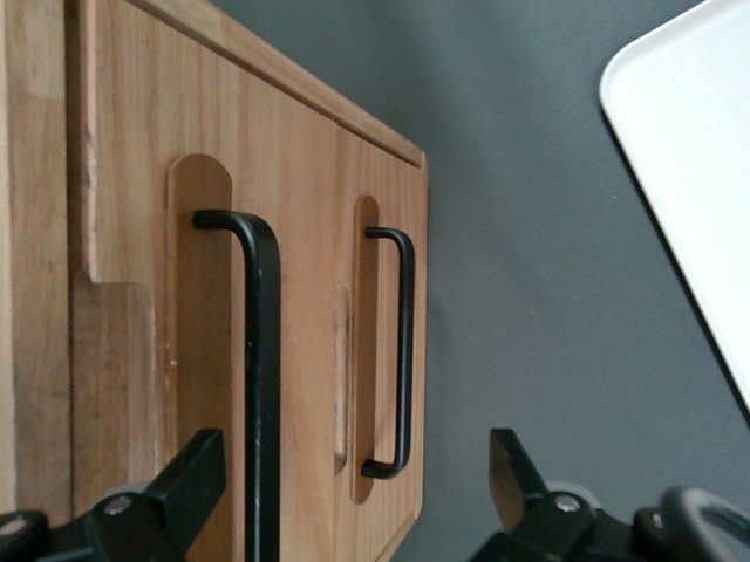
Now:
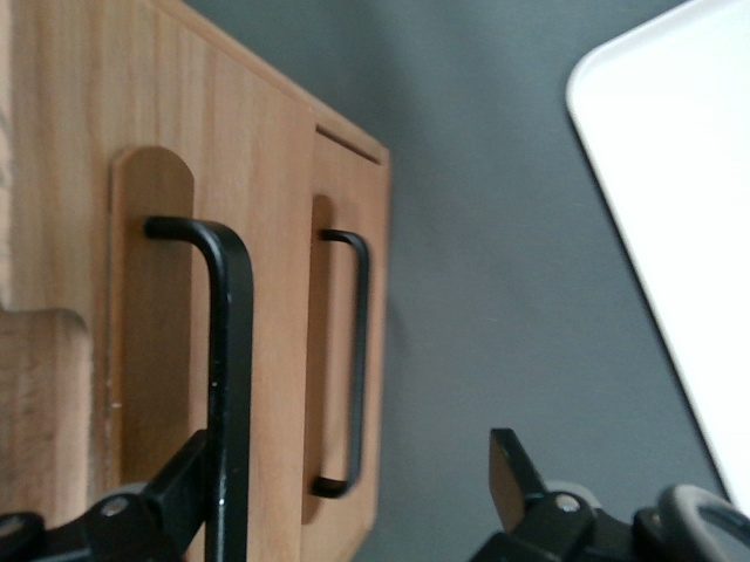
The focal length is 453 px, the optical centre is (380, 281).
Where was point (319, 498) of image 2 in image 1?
[369, 479]
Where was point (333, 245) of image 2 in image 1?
[379, 242]
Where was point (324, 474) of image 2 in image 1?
[374, 457]
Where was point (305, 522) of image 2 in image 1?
[357, 502]
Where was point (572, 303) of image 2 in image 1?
[612, 294]
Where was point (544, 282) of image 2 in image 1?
[583, 274]
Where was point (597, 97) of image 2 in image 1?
[629, 92]
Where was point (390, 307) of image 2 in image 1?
[432, 303]
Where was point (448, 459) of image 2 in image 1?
hidden
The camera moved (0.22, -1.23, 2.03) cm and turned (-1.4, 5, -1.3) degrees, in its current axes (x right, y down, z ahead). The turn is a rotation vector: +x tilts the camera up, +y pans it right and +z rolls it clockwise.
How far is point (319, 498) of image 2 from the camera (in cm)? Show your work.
Match in image 1: (369, 479)
Lens distortion: small
Corrected for the turn = (369, 479) rotated by (1.4, -5, 1.3) degrees = (325, 466)
Parallax in y = 466 - 498 = -32 px
Pixels from centre = 466 - 281 = 185 px
Depth = (focal length * move down - pixels from centre * move ahead) / parallax = (453 * (-1.23) - 185 * 2.03) / (-32) = (-557.19 - 375.55) / (-32) = -932.74 / (-32) = 29.1 cm
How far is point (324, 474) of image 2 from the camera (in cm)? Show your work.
Match in image 1: (374, 457)
Lens distortion: small
Corrected for the turn = (374, 457) rotated by (1.4, -5, 1.3) degrees = (331, 445)
Parallax in y = 445 - 474 = -29 px
Pixels from centre = 445 - 281 = 164 px
Depth = (focal length * move down - pixels from centre * move ahead) / parallax = (453 * (-1.23) - 164 * 2.03) / (-29) = (-557.19 - 332.92) / (-29) = -890.11 / (-29) = 30.7 cm
